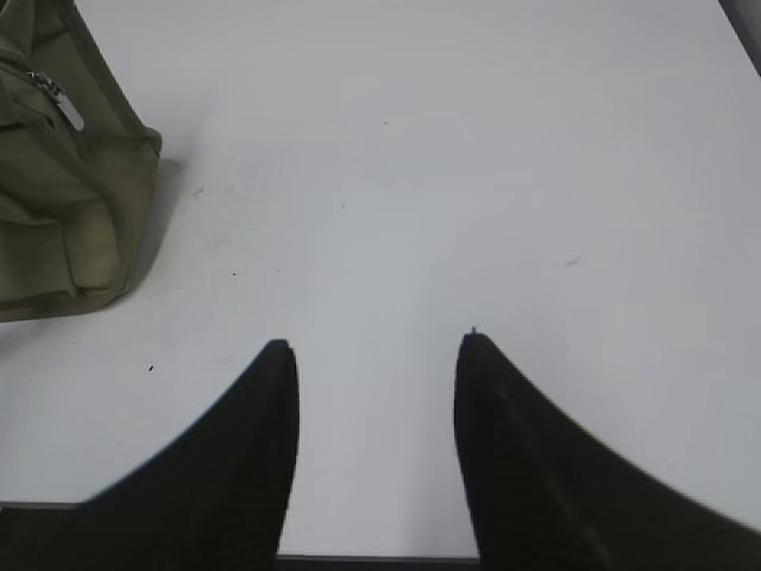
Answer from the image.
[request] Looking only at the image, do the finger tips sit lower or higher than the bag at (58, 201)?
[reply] In the image, the finger tips appear lower than the bag at (58, 201).
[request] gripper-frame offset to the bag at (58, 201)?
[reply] Move 192mm to the left, 42mm down and 252mm forward.
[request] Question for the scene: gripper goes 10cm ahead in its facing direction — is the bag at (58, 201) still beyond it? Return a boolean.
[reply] True
